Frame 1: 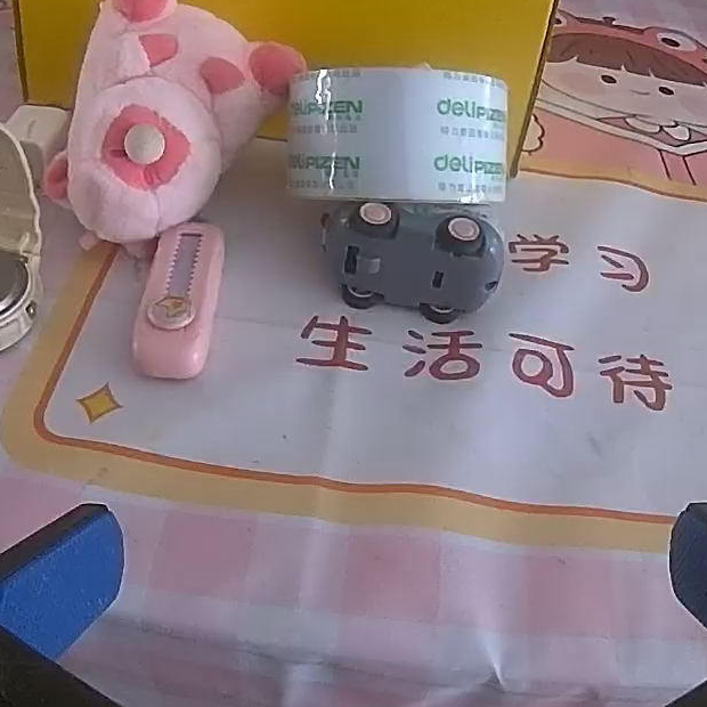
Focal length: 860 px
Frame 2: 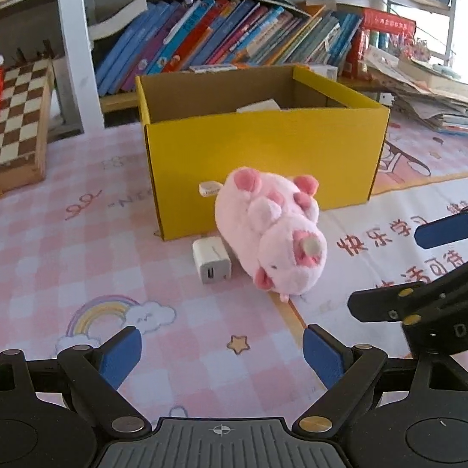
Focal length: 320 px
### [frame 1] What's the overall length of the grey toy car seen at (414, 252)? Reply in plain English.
Estimated 62 mm.

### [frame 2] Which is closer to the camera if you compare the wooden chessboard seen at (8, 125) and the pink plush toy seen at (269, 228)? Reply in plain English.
The pink plush toy is nearer the lens.

